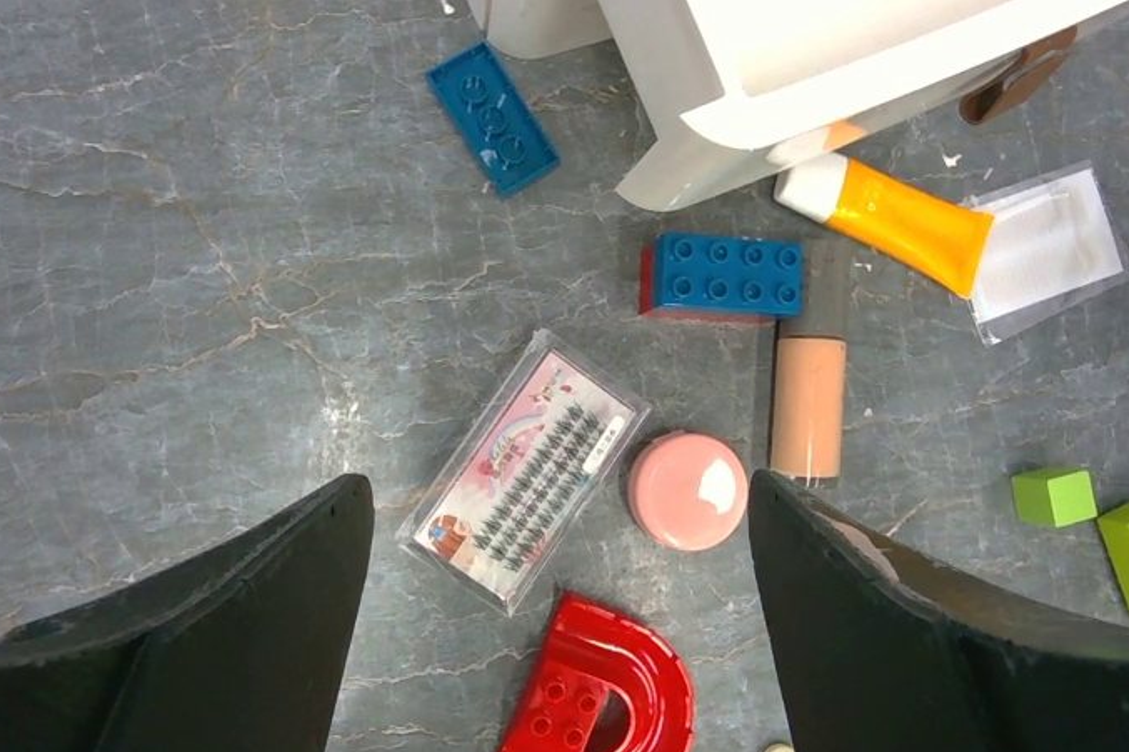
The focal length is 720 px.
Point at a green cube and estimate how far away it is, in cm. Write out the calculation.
Pixel: (1053, 492)
Endpoints: (1047, 467), (1060, 526)
Size in pixels = √((1060 - 1047)² + (526 - 467)²) = 60 px
Real size ≈ 3.0 cm
Depth = focal length × real size / size in pixels = 720 × 3.0 / 60 = 36.0 cm
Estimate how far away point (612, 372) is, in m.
0.346
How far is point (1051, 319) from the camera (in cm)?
38.6
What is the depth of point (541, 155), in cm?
33.2
